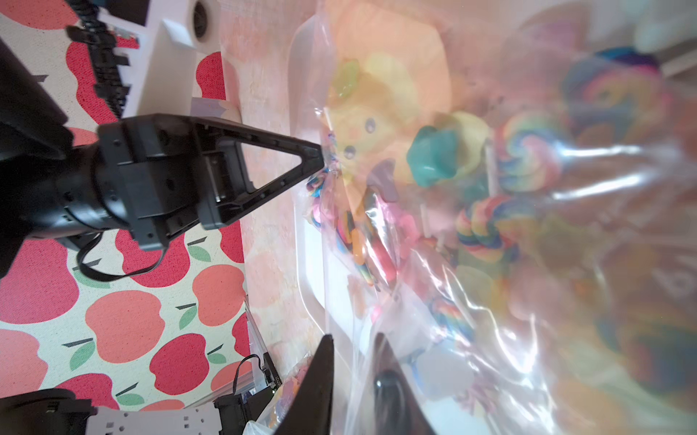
Question: How far forward of the tool tip is the ziploc bag @ <506, 201>, along the tool axis (millimeters)?
Answer: 18 mm

Question: Looking at the image, is the ziploc bag @ <506, 201> situated on the gripper's left or right?
Answer: right

Question: According to the camera on the gripper, do we move up or down to point at the ziploc bag @ <506, 201>?
Answer: up

